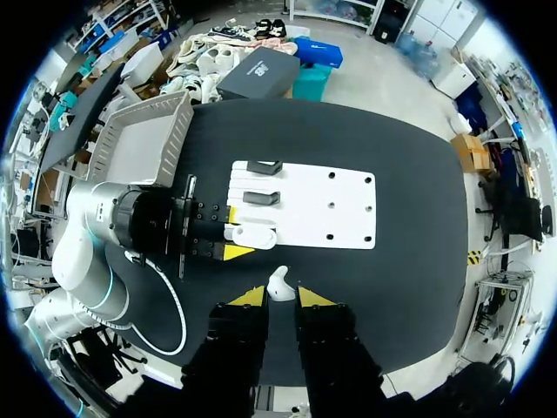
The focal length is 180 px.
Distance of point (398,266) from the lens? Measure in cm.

33.8 cm.

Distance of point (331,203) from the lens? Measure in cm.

33.6 cm.

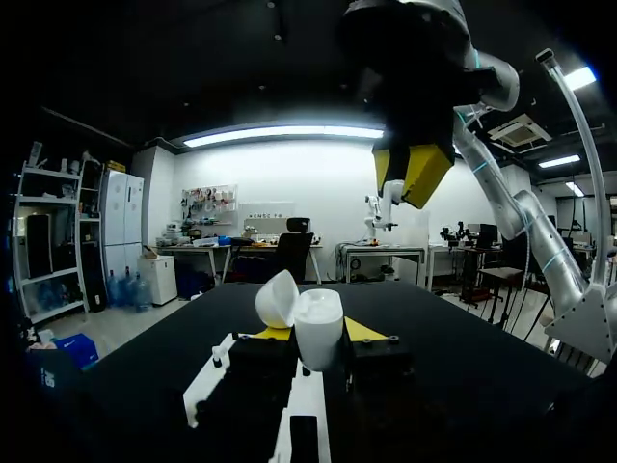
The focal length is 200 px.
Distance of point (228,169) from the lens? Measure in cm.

305.5 cm.

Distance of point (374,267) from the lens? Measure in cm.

313.4 cm.

